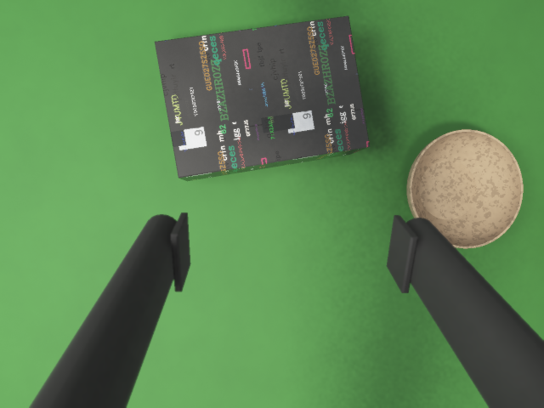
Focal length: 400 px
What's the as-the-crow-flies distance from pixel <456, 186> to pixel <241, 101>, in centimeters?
22

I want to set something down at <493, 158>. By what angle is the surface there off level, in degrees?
57

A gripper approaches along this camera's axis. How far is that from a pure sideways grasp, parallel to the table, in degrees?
85

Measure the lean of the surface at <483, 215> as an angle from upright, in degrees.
47

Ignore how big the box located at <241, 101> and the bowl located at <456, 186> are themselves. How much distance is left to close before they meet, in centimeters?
5

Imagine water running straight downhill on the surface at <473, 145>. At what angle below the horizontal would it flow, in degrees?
53

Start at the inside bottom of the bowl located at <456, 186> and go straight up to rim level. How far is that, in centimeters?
3

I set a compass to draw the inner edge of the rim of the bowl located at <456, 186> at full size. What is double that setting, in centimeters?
10

